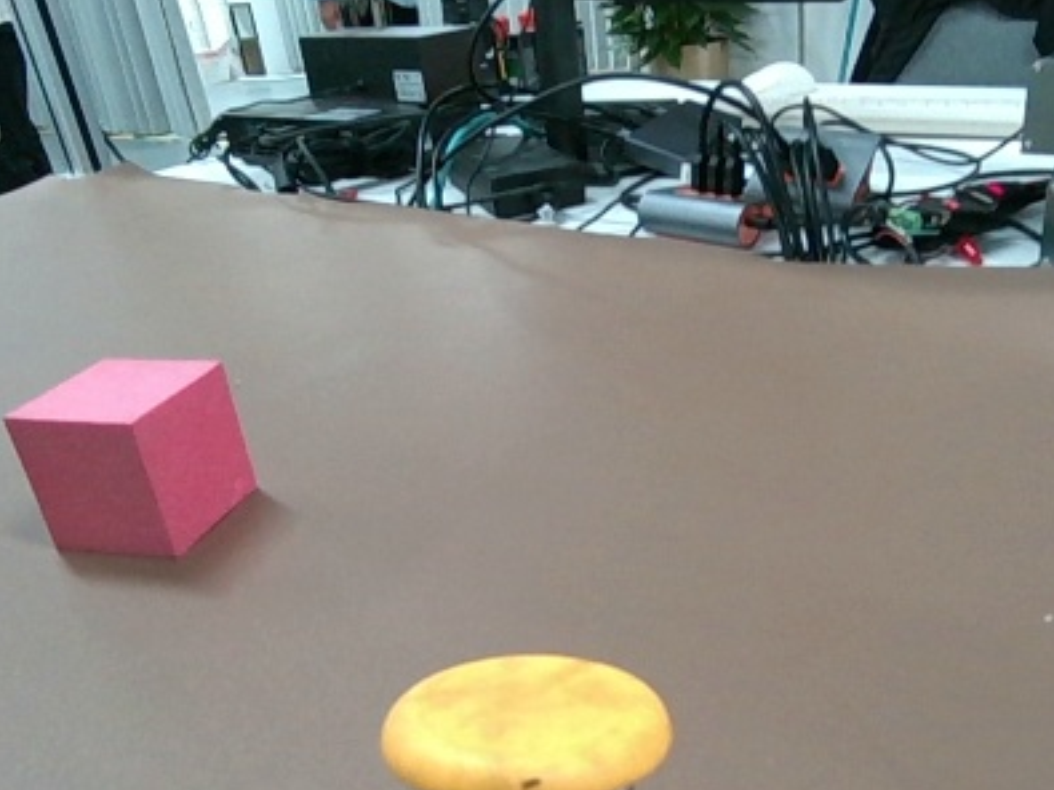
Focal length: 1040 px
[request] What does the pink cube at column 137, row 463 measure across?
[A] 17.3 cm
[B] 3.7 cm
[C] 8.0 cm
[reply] C
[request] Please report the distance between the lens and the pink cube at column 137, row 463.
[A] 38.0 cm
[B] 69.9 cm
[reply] A
